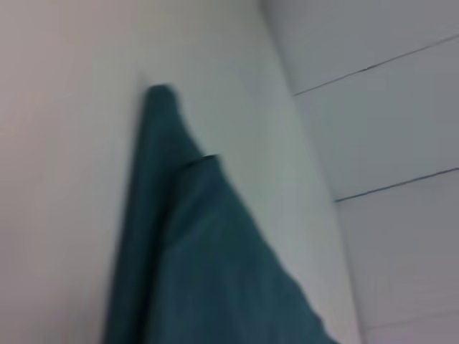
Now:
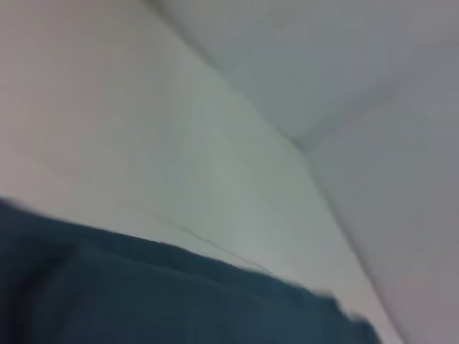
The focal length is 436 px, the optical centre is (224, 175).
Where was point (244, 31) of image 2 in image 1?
[330, 71]
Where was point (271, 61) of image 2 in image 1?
[342, 107]
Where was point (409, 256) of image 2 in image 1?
[407, 333]
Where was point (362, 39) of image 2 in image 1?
[432, 119]
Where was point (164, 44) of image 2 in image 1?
[263, 52]
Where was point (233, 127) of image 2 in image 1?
[293, 148]
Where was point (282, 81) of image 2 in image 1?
[344, 129]
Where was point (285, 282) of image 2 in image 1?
[305, 294]
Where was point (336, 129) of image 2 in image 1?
[374, 193]
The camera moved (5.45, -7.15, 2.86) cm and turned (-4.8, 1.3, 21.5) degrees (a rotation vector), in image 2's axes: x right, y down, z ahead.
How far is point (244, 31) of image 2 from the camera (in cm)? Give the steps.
In image 1: (330, 71)
Lens distortion: small
Corrected for the turn = (330, 71) rotated by (4.8, -1.3, -21.5) degrees = (269, 2)
Shift in y = 2 - 31 = -29 px
Pixels from centre = 2 - 175 = -173 px
Depth = (focal length * move down - pixels from centre * move ahead) / shift = (436 * (-7.15) - (-173) * 2.86) / (-29) = (-3117.4 - (-494.78)) / (-29) = -2622.62 / (-29) = 90.4 cm
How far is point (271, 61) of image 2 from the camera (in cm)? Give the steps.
In image 1: (342, 107)
Lens distortion: small
Corrected for the turn = (342, 107) rotated by (4.8, -1.3, -21.5) degrees = (294, 33)
Shift in y = 33 - 61 = -28 px
Pixels from centre = 33 - 175 = -142 px
Depth = (focal length * move down - pixels from centre * move ahead) / shift = (436 * (-7.15) - (-142) * 2.86) / (-28) = (-3117.4 - (-406.12)) / (-28) = -2711.28 / (-28) = 96.8 cm
